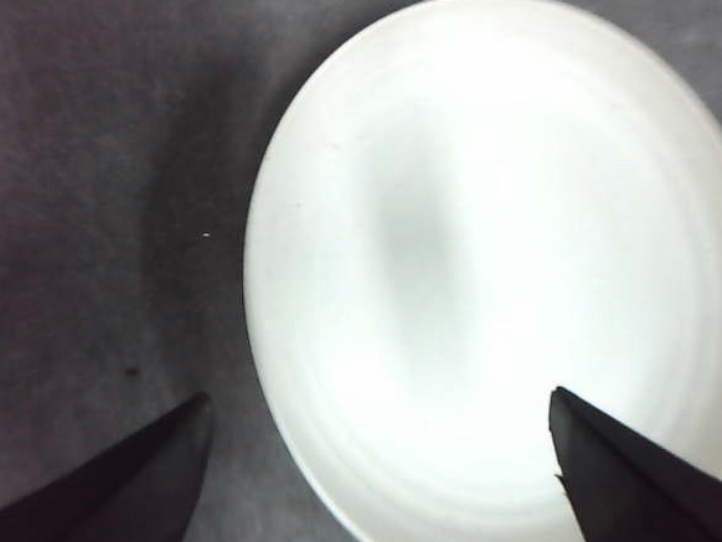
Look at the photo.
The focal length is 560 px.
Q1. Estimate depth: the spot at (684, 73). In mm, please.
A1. Roughly 254mm.

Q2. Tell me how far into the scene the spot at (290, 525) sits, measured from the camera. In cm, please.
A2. 18.5cm, roughly.

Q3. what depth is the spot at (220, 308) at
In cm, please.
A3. It's about 18.7cm away.

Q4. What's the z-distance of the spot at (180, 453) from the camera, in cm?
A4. Roughly 10.6cm.

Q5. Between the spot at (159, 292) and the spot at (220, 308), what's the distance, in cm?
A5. Straight line: 1.9cm.

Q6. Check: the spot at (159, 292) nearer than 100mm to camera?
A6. No.

